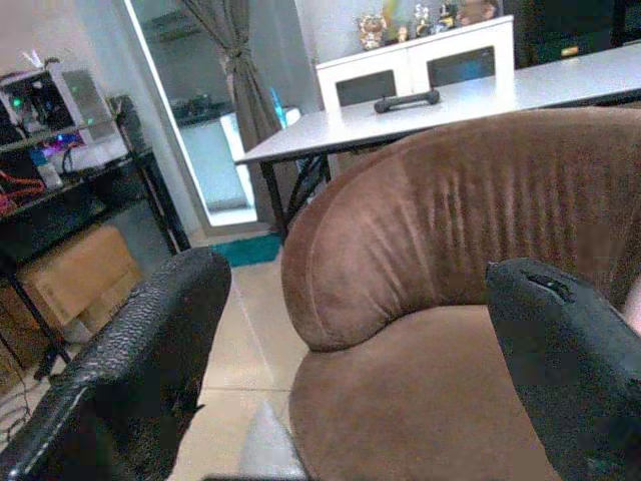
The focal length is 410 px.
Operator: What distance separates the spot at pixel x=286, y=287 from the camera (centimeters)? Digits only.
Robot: 81.3
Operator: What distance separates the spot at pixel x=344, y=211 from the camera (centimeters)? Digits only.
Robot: 83.8
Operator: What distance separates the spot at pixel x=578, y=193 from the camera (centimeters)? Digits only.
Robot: 72.7
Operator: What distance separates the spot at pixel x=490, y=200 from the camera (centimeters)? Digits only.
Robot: 80.7
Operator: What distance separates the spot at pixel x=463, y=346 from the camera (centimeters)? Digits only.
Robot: 74.3
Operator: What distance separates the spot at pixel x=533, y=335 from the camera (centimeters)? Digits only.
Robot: 7.9
